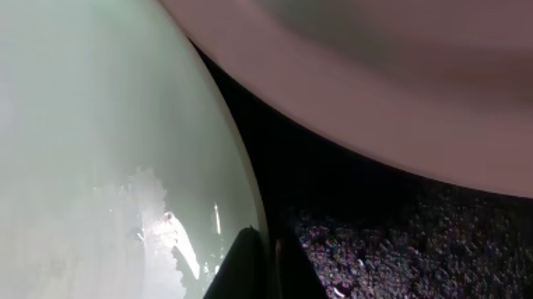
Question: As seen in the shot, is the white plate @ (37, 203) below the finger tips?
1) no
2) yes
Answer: 1) no

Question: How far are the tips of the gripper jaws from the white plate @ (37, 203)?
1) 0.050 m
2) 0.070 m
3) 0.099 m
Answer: 2) 0.070 m

